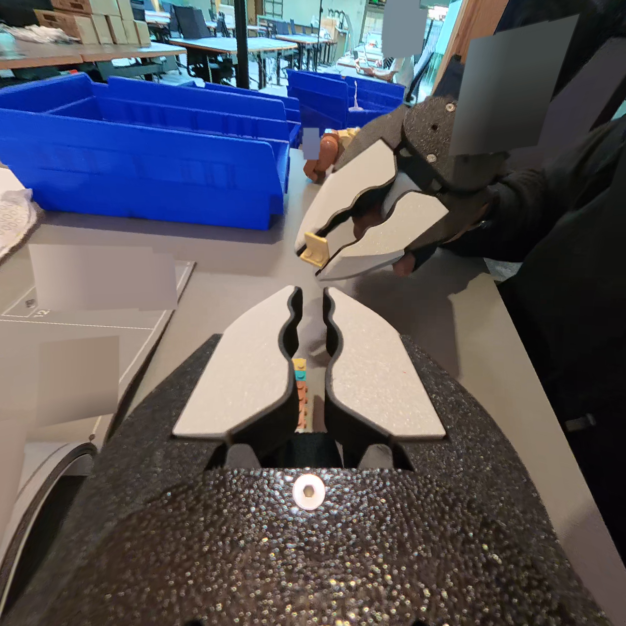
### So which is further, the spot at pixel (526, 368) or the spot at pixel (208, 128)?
It would be the spot at pixel (208, 128).

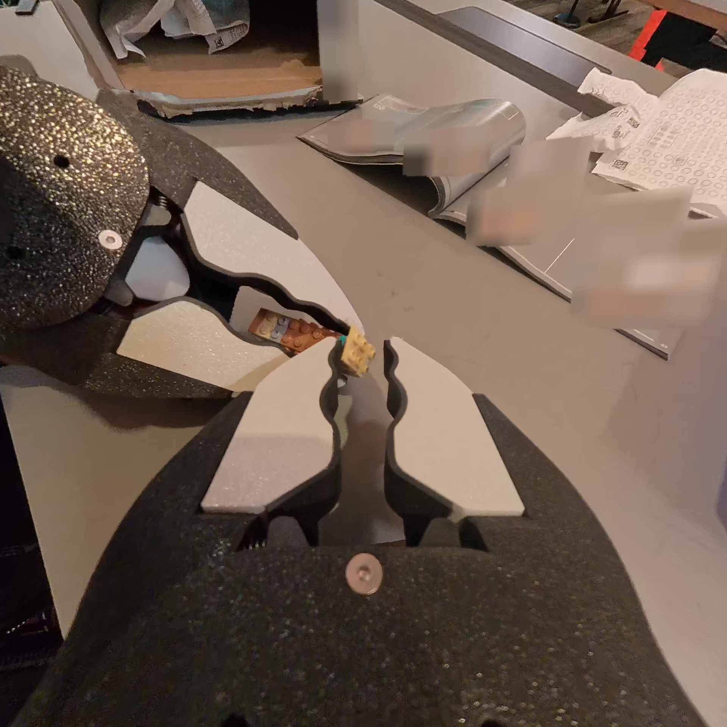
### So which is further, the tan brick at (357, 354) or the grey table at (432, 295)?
It would be the grey table.

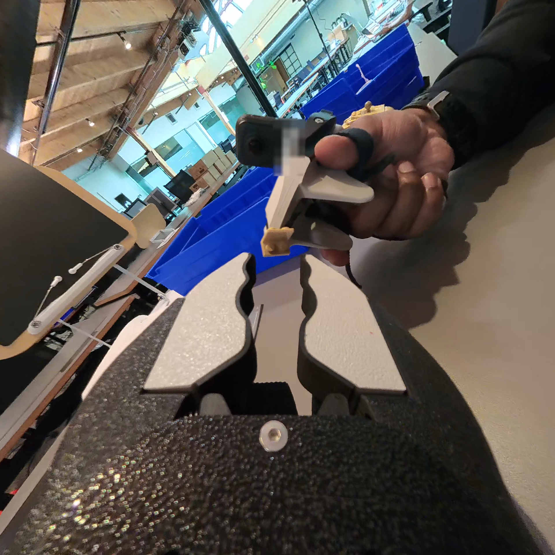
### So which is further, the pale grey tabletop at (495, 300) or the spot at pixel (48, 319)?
It would be the spot at pixel (48, 319).

